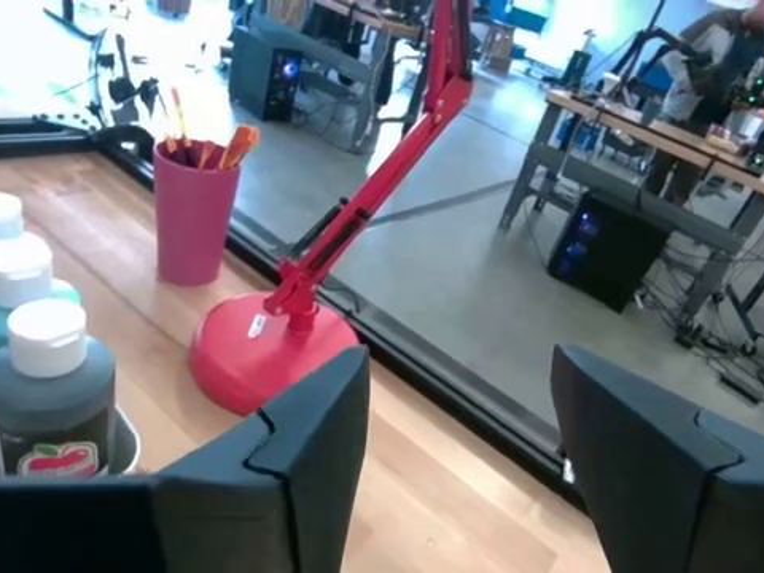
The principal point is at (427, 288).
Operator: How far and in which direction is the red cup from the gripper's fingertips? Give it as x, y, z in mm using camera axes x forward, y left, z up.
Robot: [358, 217, 99]
